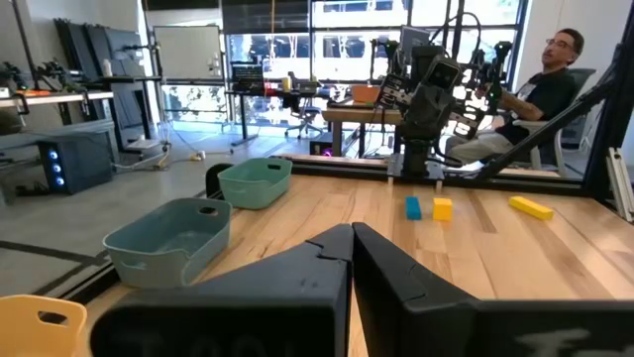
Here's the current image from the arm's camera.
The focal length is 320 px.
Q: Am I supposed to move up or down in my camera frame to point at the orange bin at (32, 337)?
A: down
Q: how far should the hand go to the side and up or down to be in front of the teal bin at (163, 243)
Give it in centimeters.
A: left by 23.7 cm; down by 18.5 cm
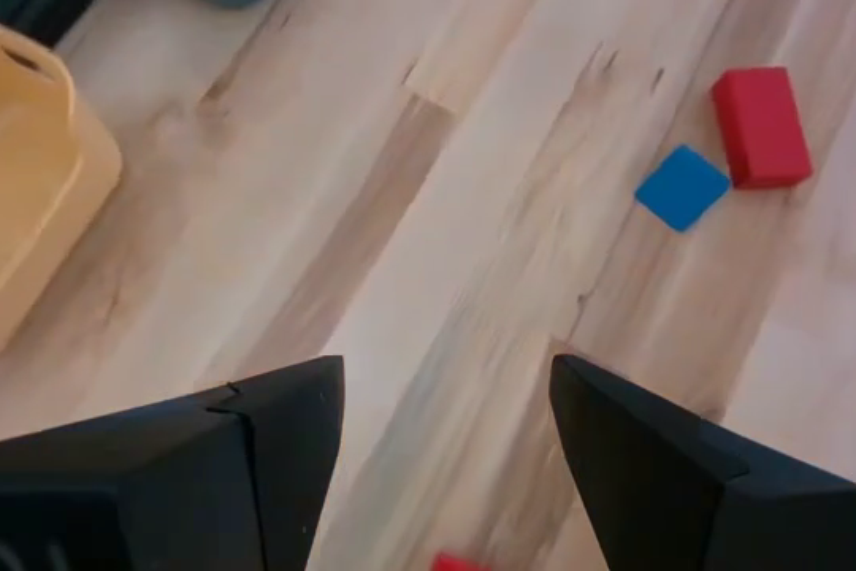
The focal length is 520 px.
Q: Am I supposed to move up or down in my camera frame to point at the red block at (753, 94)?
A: up
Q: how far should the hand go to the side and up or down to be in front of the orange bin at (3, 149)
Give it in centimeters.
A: left by 22.2 cm; up by 3.4 cm
